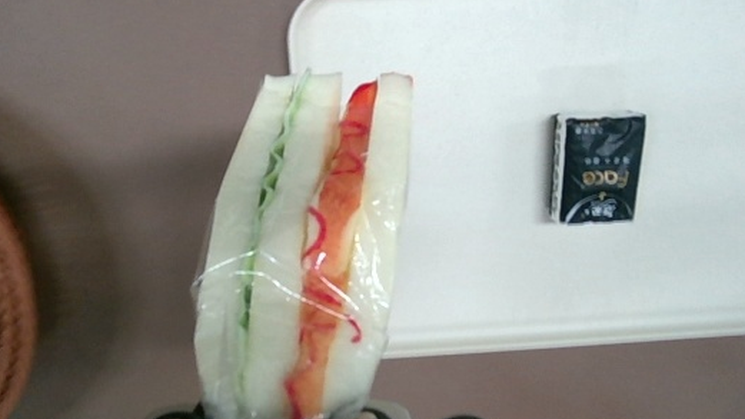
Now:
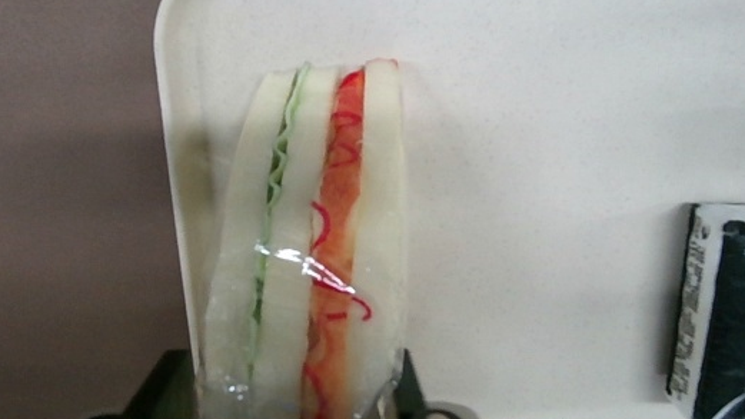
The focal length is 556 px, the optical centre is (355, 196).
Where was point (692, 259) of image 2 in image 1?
[556, 141]
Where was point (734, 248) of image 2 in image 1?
[571, 130]
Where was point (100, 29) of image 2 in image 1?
[254, 31]
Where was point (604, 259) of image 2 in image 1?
[515, 144]
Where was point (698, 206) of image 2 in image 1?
[558, 114]
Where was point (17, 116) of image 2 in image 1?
[205, 79]
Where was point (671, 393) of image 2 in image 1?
[550, 213]
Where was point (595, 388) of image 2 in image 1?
[514, 214]
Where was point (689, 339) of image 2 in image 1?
[556, 181]
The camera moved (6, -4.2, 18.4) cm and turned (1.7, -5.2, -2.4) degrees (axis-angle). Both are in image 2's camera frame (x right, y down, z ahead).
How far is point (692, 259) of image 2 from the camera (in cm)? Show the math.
In image 1: (556, 141)
Lens distortion: small
With the camera's turn undone = (556, 141) rotated by (-1.7, 5.2, 2.4) degrees = (616, 166)
Shift in y = 166 - 259 = -93 px
Pixels from centre = 166 - 196 = -30 px
Depth = (focal length * move down - pixels from centre * move ahead) / shift = (556 * (-4.2) - (-30) * 18.4) / (-93) = (-2335.2 - (-552)) / (-93) = -1783.2 / (-93) = 19.2 cm
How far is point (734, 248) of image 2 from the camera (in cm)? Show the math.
In image 1: (571, 130)
Lens distortion: small
With the camera's turn undone = (571, 130) rotated by (-1.7, 5.2, 2.4) degrees = (633, 155)
Shift in x = 633 - 734 = -101 px
Pixels from centre = 633 - 355 = 278 px
Depth = (focal length * move right - pixels from centre * move ahead) / shift = (556 * 6 - 278 * 18.4) / (-101) = (3336 - 5115.2) / (-101) = -1779.2 / (-101) = 17.6 cm
